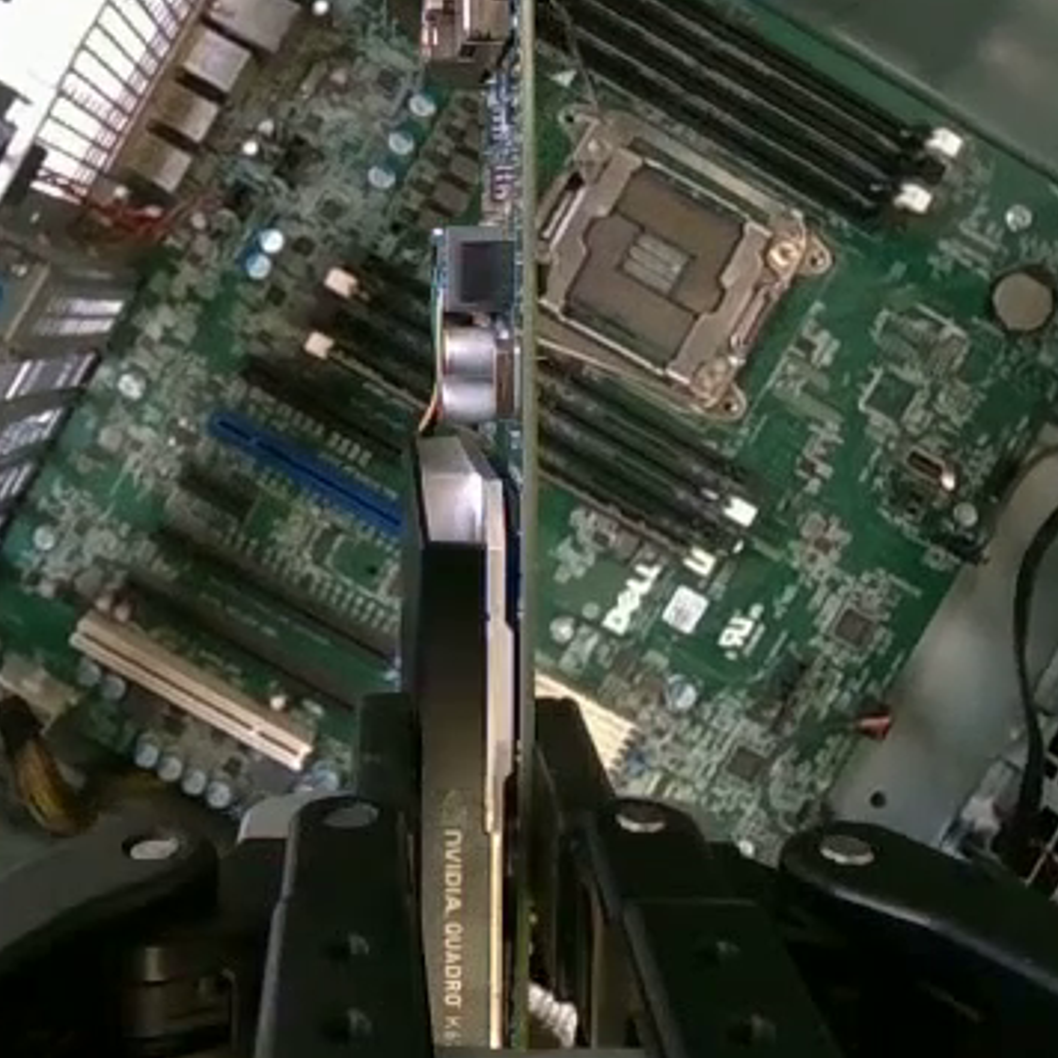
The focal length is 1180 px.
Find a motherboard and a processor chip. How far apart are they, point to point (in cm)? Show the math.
Motherboard: pixel (821, 307), depth ~ 38.7 cm
Processor chip: pixel (670, 271), depth ~ 38.5 cm
Difference in the image plane ~ 5.2 cm
Depth difference = 38.7 - 38.5 = 0.2 cm
Straight-line distance = sqrt(difference in the image plane**2 + depth difference**2) = sqrt(5.2**2 + 0.2**2) = 5.2 cm
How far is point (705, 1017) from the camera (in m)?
0.083
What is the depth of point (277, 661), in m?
0.387
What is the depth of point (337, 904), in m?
0.098
